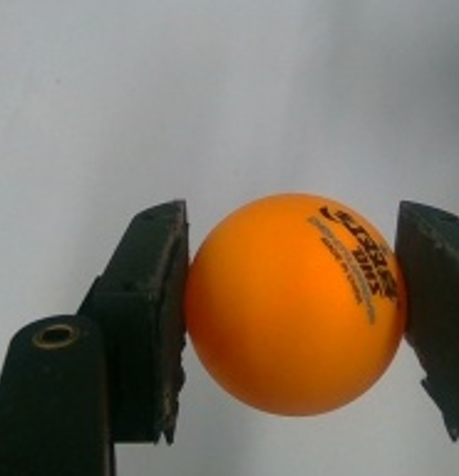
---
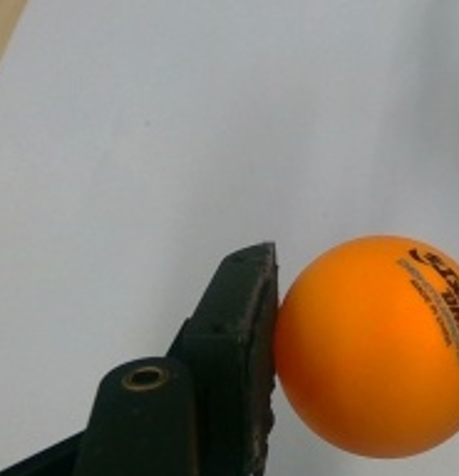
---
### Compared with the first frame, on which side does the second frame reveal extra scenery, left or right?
left

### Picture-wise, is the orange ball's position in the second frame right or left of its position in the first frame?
right

